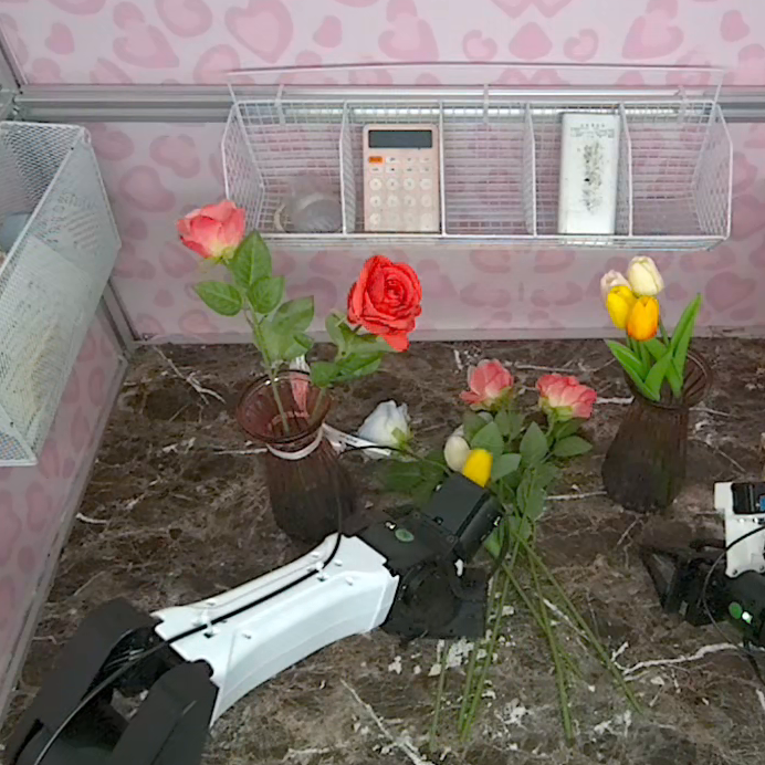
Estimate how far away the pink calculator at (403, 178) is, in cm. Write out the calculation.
Actual size ≈ 12.7 cm
Edges: (403, 122), (403, 233)
Size in pixels = 233 − 122 = 111 px
Focal length ≈ 830 px
Distance = focal length × actual size / size in pixels = 830 × 12.7 / 111 = 95.0 cm
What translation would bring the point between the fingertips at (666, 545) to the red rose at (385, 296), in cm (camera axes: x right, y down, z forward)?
-28.7, -24.9, -16.1
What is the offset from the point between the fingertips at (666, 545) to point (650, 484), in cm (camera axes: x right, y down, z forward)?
0.3, -5.7, 9.7
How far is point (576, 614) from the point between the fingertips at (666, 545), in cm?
13.6
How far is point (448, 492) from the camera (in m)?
0.71
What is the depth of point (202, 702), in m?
0.45
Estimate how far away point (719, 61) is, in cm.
96.0
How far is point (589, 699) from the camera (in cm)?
88.8
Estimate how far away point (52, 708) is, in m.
0.47
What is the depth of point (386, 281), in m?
0.74
